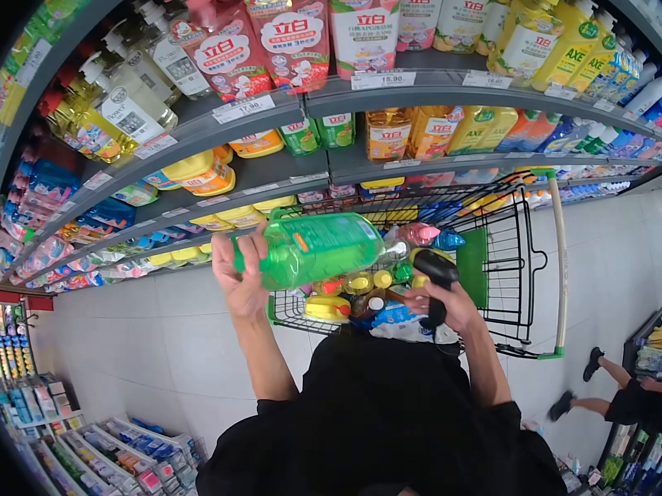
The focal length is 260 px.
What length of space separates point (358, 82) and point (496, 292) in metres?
1.549

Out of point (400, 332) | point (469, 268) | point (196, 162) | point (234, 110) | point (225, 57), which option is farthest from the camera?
point (469, 268)

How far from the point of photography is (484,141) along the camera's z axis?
54.9 centimetres

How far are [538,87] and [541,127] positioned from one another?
0.254 metres

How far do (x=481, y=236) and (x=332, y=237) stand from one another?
590 mm

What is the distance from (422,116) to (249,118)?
0.353m

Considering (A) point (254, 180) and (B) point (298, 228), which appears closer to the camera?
(B) point (298, 228)

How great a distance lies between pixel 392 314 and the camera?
75.2cm

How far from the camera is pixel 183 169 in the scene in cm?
53.1

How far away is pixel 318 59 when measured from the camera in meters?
0.287

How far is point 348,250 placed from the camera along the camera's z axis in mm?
414

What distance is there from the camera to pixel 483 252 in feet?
2.304

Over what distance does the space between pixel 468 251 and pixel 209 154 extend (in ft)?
2.699

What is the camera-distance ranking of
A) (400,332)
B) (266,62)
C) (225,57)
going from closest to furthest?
(225,57) → (266,62) → (400,332)

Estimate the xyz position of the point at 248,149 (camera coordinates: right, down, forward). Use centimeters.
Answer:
(-23.3, -27.1, 64.8)

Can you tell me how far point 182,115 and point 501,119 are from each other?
741 mm

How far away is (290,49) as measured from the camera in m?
0.255

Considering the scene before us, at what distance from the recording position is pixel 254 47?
250 millimetres

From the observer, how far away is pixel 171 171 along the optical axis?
54.0cm

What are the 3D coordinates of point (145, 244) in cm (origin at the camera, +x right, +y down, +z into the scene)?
(-94.8, -1.2, 104.5)

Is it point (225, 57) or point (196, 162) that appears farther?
point (196, 162)

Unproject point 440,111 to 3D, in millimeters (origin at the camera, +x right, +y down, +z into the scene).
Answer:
(237, -304, 466)

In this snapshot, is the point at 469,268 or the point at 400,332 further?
the point at 469,268
